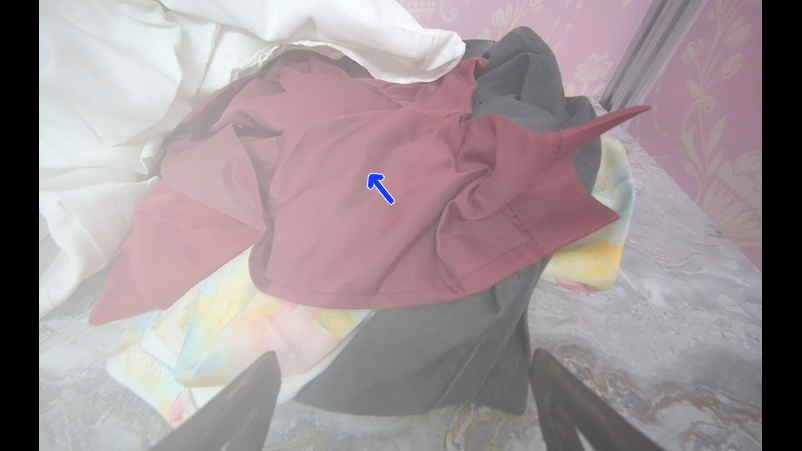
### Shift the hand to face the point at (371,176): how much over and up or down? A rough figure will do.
Move 2 cm left and 3 cm up.

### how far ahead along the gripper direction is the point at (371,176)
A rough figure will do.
10 cm from the fingertips.

